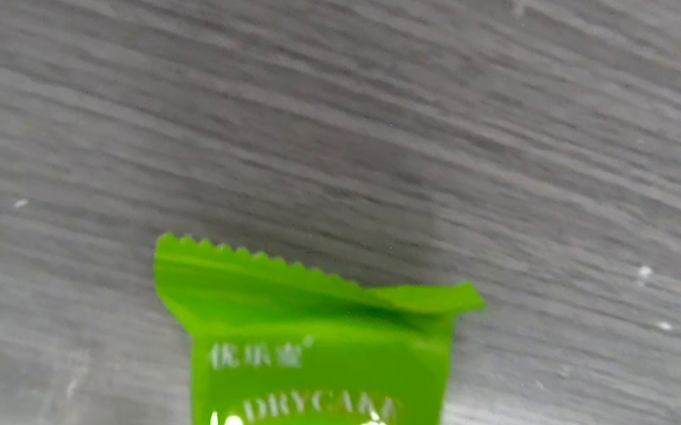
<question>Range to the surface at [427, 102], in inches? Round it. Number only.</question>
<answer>4</answer>
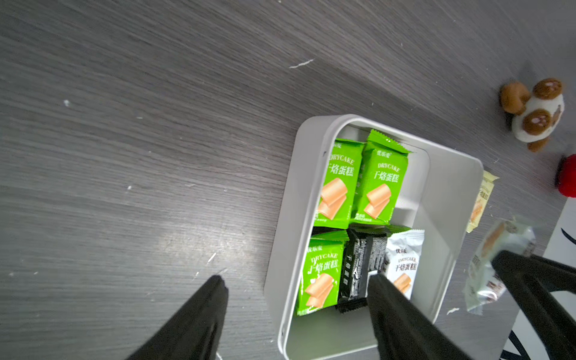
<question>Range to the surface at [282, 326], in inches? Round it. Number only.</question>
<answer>6</answer>
